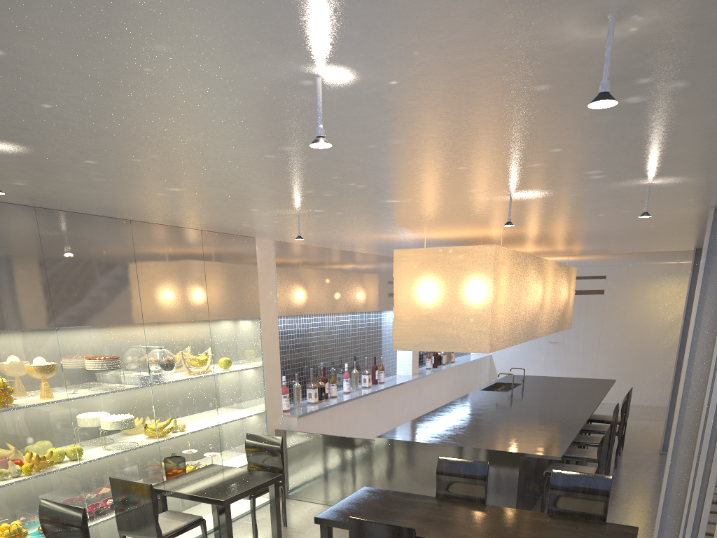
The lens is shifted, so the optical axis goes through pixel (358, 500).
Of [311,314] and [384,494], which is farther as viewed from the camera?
[311,314]

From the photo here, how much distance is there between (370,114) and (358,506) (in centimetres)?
121

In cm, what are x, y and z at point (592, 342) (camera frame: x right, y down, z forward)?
(222, -150, 546)

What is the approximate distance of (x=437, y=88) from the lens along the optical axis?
0.76 metres

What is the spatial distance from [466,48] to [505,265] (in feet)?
6.39

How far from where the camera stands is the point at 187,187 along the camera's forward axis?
4.58 feet

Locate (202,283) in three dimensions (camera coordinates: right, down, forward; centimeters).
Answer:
(-62, -86, 228)

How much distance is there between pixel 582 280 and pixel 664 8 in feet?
17.6

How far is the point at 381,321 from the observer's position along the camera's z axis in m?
4.05

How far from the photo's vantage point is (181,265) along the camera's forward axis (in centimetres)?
217

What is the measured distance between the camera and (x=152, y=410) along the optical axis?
2.15 metres

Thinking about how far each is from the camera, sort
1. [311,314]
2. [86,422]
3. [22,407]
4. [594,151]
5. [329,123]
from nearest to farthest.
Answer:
[329,123] < [594,151] < [22,407] < [86,422] < [311,314]

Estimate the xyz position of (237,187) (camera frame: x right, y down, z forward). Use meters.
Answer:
(-0.30, -0.76, 1.40)

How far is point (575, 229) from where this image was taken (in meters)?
2.34

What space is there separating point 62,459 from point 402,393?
8.55ft

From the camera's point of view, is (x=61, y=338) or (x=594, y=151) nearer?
(x=594, y=151)

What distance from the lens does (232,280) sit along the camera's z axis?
2.43 metres

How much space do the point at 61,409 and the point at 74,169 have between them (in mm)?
815

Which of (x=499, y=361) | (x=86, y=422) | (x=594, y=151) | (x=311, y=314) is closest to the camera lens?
(x=594, y=151)

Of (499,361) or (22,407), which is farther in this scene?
(499,361)

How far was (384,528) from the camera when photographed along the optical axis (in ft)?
4.96

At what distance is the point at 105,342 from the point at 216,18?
153 cm

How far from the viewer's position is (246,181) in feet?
4.36
